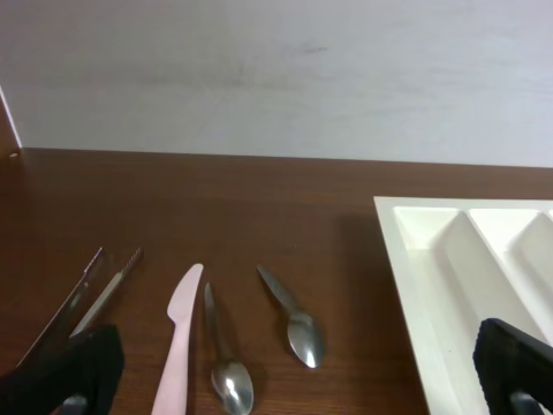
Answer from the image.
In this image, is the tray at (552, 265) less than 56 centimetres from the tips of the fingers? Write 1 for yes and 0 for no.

1

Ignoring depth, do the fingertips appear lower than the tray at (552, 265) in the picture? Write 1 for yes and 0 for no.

1

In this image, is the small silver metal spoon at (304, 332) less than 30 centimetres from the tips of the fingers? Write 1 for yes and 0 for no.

1

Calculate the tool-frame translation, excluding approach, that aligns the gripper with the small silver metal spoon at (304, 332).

right by 0.2 centimetres, down by 14.0 centimetres

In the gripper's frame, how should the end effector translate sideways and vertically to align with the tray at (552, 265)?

right by 24.4 centimetres, down by 13.7 centimetres

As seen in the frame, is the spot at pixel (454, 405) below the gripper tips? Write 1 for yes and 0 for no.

1

